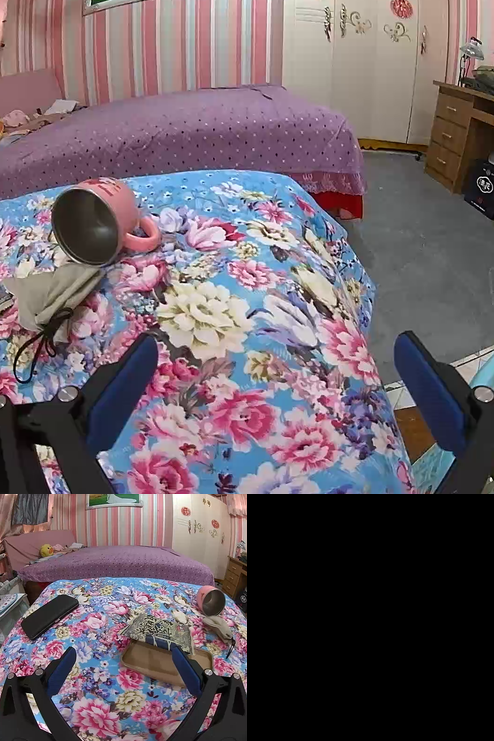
Question: Say the depth of point column 238, row 46. Report lengths in centimeters.
Answer: 224.6cm.

Question: From the camera's point of view, which is nearer: the pink mug at column 100, row 222 or the grey pouch at column 53, row 298?
Answer: The grey pouch.

Question: Estimate the distance between the camera and point column 124, row 175. Report lengths in centimeters.
Answer: 88.7cm.

Question: Given point column 177, row 190 and point column 91, row 87, return the one closer to the camera.
Answer: Point column 177, row 190.

Question: how far apart point column 210, row 304 and point column 328, row 300
Report lengths in centimeters.
Answer: 8.5cm.

Question: Could you estimate how far point column 210, row 304 is from the camera in centimeters?
Answer: 19.6cm.

Question: Does point column 112, row 342 appear deeper in the image than point column 328, row 300? Yes or no?
Answer: No.

